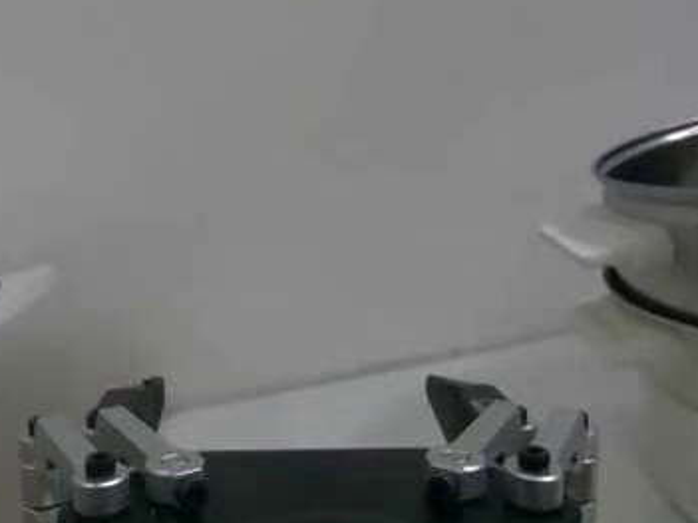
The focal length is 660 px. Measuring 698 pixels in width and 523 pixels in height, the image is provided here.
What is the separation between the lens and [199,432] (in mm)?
695

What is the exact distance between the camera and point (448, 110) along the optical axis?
68.6 centimetres

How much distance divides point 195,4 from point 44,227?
0.282 m

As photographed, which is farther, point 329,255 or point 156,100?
point 329,255

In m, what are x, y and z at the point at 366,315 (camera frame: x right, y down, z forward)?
(0.017, 0.059, 0.742)

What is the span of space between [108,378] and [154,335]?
78mm

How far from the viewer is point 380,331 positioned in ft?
2.460

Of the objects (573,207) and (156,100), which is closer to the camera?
(156,100)

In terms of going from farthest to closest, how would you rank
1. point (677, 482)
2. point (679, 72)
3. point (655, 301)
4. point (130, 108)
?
1. point (679, 72)
2. point (130, 108)
3. point (677, 482)
4. point (655, 301)

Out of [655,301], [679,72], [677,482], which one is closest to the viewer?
[655,301]

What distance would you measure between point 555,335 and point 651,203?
1.362 feet

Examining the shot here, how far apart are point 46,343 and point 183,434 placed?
0.615ft

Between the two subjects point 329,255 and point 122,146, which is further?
point 329,255

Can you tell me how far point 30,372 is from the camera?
714 millimetres

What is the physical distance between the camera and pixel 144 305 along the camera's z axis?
2.314ft

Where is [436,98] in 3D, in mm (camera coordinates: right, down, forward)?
(87, -167, 681)

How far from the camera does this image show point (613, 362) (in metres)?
0.405

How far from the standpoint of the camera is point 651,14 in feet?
2.234

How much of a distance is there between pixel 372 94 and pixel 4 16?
377 mm

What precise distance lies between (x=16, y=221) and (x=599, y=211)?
558 mm

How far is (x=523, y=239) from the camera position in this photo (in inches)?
29.03

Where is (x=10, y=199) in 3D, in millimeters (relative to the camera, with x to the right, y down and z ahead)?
(-358, -65, 649)

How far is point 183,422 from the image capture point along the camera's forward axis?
0.730 meters
